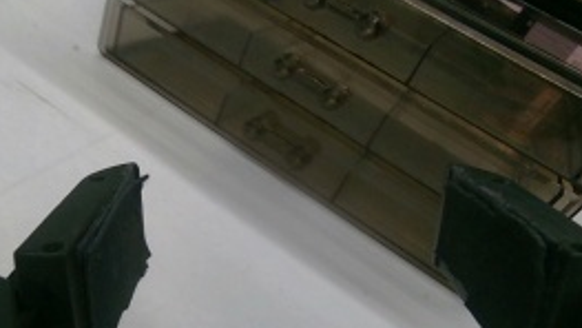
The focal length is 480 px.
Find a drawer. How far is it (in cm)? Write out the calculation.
Position in the image: (333, 85)
Edge pixels: (255, 36), (382, 116)
Size in pixels = √((382 - 255)² + (116 - 36)²) = 150 px
True size ≈ 6.7 cm
Depth = focal length × true size / size in pixels = 480 × 6.7 / 150 = 21.4 cm
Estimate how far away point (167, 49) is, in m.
0.243
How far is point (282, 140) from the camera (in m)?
0.231
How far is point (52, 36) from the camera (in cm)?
26.3
